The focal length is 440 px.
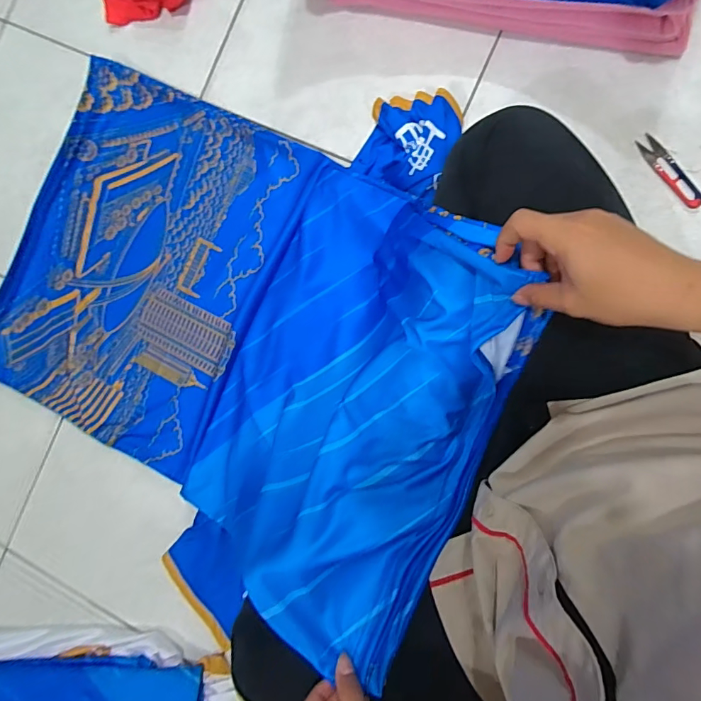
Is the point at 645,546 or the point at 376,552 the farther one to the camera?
the point at 376,552

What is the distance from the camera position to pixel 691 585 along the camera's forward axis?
24.6 cm

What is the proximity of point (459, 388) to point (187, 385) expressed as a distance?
43.7 centimetres

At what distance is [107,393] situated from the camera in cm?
74.7

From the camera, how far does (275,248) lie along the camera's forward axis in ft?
2.15

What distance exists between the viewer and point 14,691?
0.83 meters

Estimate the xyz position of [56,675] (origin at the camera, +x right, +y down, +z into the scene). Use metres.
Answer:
(-0.454, 0.499, 0.805)

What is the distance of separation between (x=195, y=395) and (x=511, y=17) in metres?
0.73

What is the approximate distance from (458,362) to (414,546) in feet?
0.68

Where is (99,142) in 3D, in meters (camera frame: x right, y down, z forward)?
(-0.412, -0.350, 0.723)

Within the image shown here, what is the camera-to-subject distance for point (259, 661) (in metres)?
0.59

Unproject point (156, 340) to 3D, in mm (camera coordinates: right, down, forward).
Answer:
(-302, -22, 724)

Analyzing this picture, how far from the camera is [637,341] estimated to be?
1.552 feet

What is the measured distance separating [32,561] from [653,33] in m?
1.24

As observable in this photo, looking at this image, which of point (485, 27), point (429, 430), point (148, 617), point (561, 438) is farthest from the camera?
point (148, 617)

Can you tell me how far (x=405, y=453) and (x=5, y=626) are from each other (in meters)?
0.78

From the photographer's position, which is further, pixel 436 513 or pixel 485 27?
pixel 485 27

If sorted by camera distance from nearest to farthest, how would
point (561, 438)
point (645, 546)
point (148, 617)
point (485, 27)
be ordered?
point (645, 546) → point (561, 438) → point (485, 27) → point (148, 617)

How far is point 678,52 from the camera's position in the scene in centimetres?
49.9

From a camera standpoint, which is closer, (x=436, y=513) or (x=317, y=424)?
(x=436, y=513)

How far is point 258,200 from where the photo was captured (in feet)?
2.17

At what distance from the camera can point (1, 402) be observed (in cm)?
86.7

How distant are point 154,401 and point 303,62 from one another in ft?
1.91
